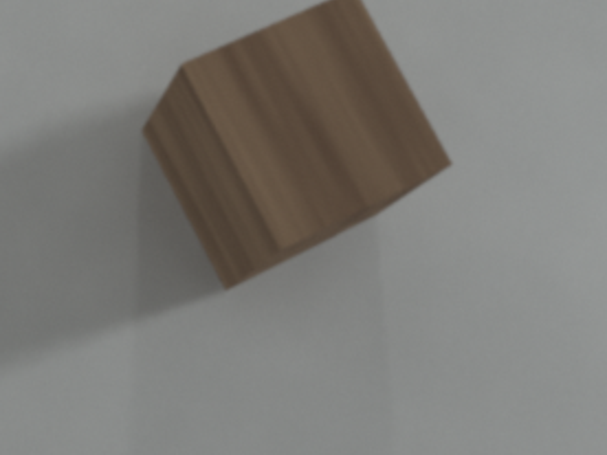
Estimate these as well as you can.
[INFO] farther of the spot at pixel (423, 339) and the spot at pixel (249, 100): The spot at pixel (423, 339)
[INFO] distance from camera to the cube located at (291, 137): 21.1 cm
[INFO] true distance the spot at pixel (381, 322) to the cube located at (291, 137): 5.3 cm
